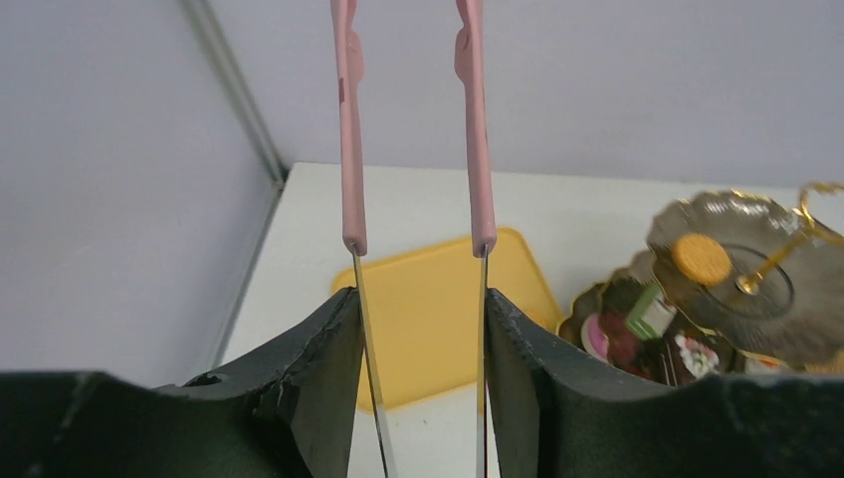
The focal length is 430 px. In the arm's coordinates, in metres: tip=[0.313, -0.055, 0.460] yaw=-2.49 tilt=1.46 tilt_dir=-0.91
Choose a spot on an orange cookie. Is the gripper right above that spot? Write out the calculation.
Orange cookie: at (699, 254)
Where the gripper would land: (443, 463)
Offset right in the picture ≈ 0.229 m
Offset up in the picture ≈ 0.134 m
Picture right, in the arm's axes = (cos(yaw), sin(yaw)) = (cos(-2.49), sin(-2.49)) = (-0.795, -0.606)
Picture up, in the arm's axes = (-sin(yaw), cos(yaw)) = (0.606, -0.795)
Move = offset right × picture right + offset up × picture up = 0.229 × (-0.795, -0.606) + 0.134 × (0.606, -0.795) = (-0.101, -0.245) m
Target = tip + move = (0.313, -0.055) + (-0.101, -0.245) = (0.212, -0.300) m
Length of the move = √((-0.101)² + (-0.245)²) = 0.265 m
Lined up (within 0.02 m)? 0.265 ≥ 0.02, so no
